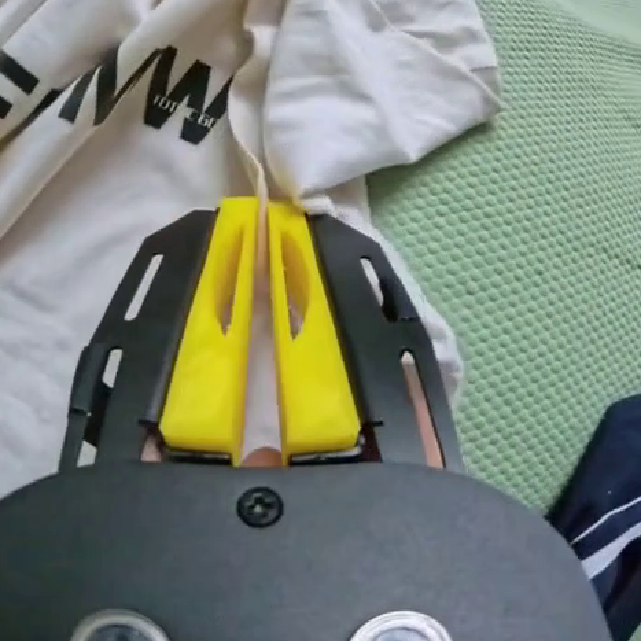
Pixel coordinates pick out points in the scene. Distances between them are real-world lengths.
the spot at (496, 265) to the spot at (612, 135) straight line: 161 millimetres
the spot at (585, 445) to the spot at (590, 210) dist: 147 millimetres
estimated depth of the spot at (590, 210): 212 millimetres
